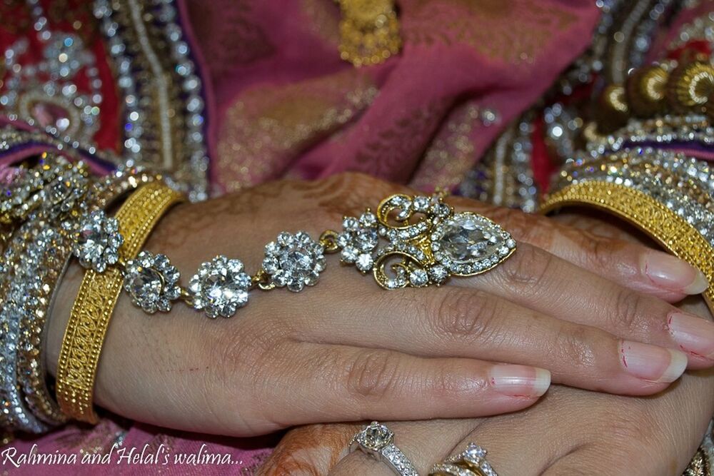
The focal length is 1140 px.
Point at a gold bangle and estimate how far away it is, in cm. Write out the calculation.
Position in the image: (103, 302)
Edges: (63, 411), (155, 182)
Span in pixels = √((155 - 63)² + (411 - 182)²) = 247 px
Physical span ≈ 6.2 cm
Depth = focal length × physical span / span in pixels = 1140 × 6.2 / 247 = 28.6 cm
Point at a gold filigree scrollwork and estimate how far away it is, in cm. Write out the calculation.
Position in the image: (422, 242)
Edges: (335, 241), (515, 244)
Span in pixels = √((515 - 335)² + (244 - 241)²) = 180 px
Physical span ≈ 4.4 cm
Depth = focal length × physical span / span in pixels = 1140 × 4.4 / 180 = 27.9 cm
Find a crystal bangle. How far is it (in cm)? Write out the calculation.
Position in the image: (47, 293)
Edges: (28, 407), (113, 173)
Span in pixels = √((113 - 28)² + (407 - 173)²) = 249 px
Physical span ≈ 6.3 cm
Depth = focal length × physical span / span in pixels = 1140 × 6.3 / 249 = 28.8 cm
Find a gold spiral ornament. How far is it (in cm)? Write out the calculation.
Position in the image: (647, 90)
Edges: (642, 116), (653, 65)
Span in pixels = √((653 - 642)² + (116 - 65)²) = 52 px
Physical span ≈ 1.6 cm
Depth = focal length × physical span / span in pixels = 1140 × 1.6 / 52 = 35.1 cm
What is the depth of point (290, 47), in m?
0.366
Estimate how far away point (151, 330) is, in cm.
28.5
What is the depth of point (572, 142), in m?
0.377
